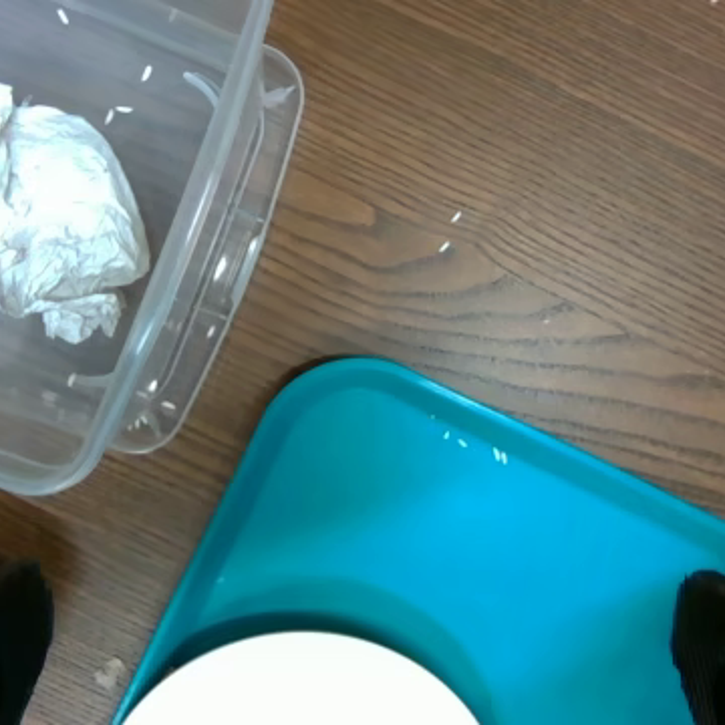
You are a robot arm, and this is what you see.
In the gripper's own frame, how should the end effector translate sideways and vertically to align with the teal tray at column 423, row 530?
right: 0.028 m and down: 0.132 m
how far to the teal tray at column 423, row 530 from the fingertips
roughly 0.217 m
